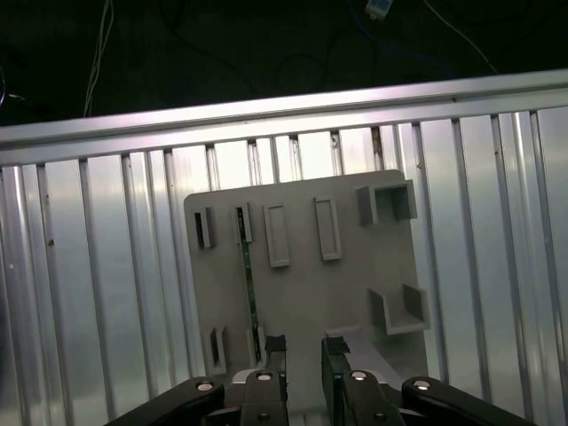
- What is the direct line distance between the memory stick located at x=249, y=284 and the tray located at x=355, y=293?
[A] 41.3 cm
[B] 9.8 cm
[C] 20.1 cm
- B
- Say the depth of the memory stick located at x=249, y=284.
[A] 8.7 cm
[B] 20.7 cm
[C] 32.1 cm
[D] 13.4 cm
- C
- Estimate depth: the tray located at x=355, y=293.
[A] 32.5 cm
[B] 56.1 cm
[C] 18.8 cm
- A
